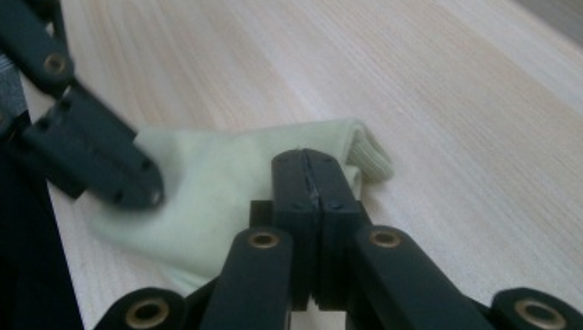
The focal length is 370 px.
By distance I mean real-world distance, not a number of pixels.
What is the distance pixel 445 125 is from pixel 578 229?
0.053 m

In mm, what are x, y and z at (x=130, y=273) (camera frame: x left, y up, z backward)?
(58, -39, -130)

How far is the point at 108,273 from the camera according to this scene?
0.427 feet

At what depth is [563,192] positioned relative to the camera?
130 mm

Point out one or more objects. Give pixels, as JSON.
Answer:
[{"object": "cloth", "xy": [206, 180]}]

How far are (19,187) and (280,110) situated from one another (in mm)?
206

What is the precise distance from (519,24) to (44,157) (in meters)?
0.187

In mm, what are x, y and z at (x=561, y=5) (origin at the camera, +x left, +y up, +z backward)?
(-117, 69, -164)

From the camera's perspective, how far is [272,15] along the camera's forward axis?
17.8cm

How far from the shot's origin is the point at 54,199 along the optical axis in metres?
0.145

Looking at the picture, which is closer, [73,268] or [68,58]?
[68,58]

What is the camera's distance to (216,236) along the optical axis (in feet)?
0.322

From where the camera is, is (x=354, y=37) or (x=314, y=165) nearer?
(x=314, y=165)

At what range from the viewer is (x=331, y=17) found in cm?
17.4

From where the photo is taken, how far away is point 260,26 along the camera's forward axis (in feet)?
0.578

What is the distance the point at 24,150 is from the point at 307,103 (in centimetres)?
10.2

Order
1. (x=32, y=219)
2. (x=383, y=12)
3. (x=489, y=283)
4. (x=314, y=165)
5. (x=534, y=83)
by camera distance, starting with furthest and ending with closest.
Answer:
1. (x=32, y=219)
2. (x=383, y=12)
3. (x=534, y=83)
4. (x=489, y=283)
5. (x=314, y=165)

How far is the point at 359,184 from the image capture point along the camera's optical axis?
127mm
